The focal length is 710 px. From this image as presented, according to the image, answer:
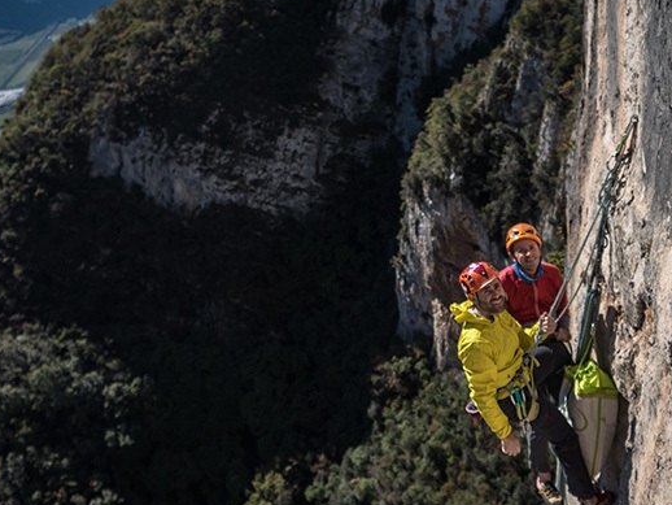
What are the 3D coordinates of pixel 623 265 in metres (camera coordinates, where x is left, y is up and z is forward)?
(-2.57, -0.12, 6.24)

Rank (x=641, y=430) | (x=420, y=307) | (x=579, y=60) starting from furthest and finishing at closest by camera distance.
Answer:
(x=420, y=307) → (x=579, y=60) → (x=641, y=430)

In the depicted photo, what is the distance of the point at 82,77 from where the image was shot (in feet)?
130

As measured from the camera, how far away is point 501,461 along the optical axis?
20.4 metres

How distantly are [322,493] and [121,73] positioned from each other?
23652 millimetres

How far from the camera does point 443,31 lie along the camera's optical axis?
31459 mm

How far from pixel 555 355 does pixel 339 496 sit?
20238mm

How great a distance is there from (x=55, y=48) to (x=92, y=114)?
880cm

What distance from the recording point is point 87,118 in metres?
38.1

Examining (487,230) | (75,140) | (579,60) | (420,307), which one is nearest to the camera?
(579,60)

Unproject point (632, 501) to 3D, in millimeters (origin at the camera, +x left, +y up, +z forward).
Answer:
(-2406, -2020, 5698)

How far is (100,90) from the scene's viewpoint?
3836 centimetres

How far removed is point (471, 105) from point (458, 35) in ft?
31.8

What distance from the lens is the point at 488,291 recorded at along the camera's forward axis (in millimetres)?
6369

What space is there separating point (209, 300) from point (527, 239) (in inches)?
1179

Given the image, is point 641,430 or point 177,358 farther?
point 177,358

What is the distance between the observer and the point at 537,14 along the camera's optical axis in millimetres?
19854

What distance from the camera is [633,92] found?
247 inches

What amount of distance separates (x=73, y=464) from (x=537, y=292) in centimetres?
2849

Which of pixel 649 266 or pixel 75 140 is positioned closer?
pixel 649 266

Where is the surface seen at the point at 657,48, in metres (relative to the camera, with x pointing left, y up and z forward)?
(-2.58, 1.64, 5.54)

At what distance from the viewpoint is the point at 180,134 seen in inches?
1420

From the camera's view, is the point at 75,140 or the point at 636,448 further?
the point at 75,140
